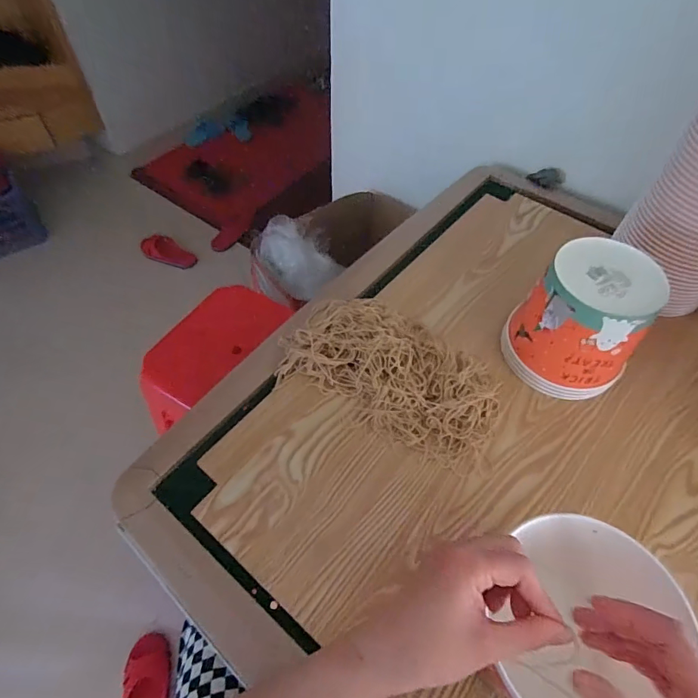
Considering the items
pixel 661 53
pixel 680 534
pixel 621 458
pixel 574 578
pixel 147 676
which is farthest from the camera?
pixel 147 676

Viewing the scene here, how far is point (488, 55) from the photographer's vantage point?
2.997 feet

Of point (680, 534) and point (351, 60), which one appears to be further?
point (351, 60)

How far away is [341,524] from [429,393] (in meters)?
0.20

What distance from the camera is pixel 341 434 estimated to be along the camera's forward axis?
569mm

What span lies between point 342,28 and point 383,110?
0.624 ft

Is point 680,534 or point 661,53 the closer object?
point 680,534

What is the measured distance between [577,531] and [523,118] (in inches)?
33.22

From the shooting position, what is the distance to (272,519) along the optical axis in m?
0.52

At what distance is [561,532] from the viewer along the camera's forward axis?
0.41 metres

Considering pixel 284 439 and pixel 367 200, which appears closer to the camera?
pixel 284 439

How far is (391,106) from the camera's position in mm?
1084

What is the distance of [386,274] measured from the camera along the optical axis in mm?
758

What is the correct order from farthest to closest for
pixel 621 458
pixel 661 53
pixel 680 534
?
pixel 661 53 > pixel 621 458 > pixel 680 534

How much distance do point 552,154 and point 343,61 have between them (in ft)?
1.72

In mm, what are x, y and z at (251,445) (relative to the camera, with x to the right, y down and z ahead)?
(-122, 121, 562)

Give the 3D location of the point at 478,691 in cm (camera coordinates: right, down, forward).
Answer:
(12.4, 32.6, 42.8)

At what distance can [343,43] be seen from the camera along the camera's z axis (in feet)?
3.35

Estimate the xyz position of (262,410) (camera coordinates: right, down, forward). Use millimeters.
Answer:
(-114, 80, 591)

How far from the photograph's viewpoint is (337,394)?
1.965 feet

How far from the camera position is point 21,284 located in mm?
1043

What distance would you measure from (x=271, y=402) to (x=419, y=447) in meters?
0.20

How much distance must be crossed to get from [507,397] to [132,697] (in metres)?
1.06
